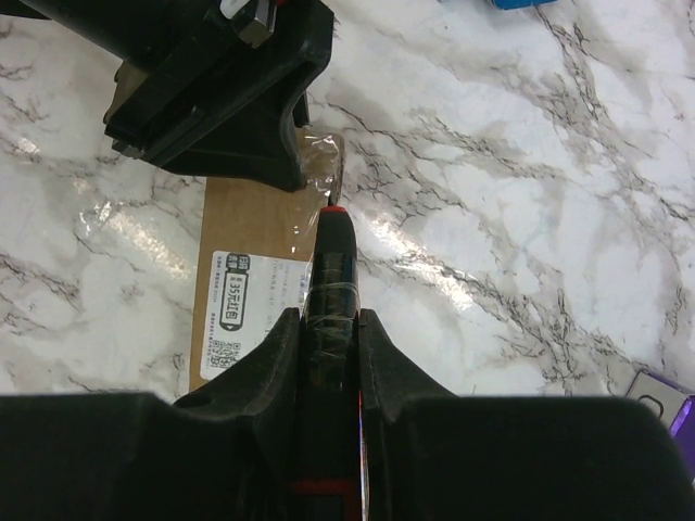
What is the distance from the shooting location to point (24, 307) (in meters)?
0.305

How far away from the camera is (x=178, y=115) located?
156 mm

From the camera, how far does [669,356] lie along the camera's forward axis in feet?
1.169

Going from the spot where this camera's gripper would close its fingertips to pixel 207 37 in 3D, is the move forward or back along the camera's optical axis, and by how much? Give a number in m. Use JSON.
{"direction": "back", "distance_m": 0.027}

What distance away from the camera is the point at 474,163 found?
31.9 cm

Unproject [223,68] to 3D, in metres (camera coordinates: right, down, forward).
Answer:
(-0.044, -0.067, 0.146)

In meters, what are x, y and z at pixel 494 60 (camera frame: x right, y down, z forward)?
(0.106, -0.148, 0.310)

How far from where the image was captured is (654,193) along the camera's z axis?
335 millimetres

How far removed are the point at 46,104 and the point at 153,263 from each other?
128 mm

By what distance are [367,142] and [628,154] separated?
0.672ft

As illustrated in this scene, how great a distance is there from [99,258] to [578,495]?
339mm

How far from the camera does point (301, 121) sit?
236 millimetres

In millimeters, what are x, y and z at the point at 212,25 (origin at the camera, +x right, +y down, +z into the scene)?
(-39, -66, 118)

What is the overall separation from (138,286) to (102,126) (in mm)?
114

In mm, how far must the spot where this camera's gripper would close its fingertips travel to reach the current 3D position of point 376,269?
177

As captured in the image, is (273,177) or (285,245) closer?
(273,177)

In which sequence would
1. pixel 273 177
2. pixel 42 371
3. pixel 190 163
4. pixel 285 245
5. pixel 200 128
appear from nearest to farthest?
pixel 200 128 → pixel 190 163 → pixel 273 177 → pixel 285 245 → pixel 42 371

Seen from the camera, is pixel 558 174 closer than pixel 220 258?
No

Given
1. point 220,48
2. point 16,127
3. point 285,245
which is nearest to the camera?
point 220,48

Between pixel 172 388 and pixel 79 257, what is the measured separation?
117 millimetres

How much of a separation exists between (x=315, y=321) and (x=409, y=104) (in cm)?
23.1

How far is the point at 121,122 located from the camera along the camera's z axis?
0.515 feet

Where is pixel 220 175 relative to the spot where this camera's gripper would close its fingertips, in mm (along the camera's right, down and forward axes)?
(-56, -62, 57)

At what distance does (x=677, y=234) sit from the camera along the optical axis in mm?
342

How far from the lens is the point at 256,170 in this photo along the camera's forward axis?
21.2 cm

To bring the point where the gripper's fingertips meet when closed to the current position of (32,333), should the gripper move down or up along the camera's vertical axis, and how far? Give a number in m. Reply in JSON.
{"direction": "down", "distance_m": 0.032}

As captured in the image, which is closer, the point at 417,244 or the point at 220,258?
the point at 220,258
